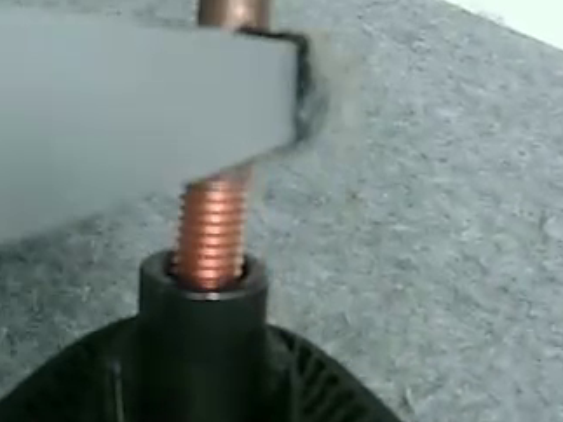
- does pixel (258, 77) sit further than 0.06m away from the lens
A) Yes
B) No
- A)
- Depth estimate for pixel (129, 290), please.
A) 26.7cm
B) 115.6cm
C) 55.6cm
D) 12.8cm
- A)
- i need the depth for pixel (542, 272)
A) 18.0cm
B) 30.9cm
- B)
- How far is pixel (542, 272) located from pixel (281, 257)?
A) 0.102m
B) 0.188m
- A)
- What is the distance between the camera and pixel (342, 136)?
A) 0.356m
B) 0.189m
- A)
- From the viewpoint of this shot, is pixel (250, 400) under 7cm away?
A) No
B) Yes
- A)
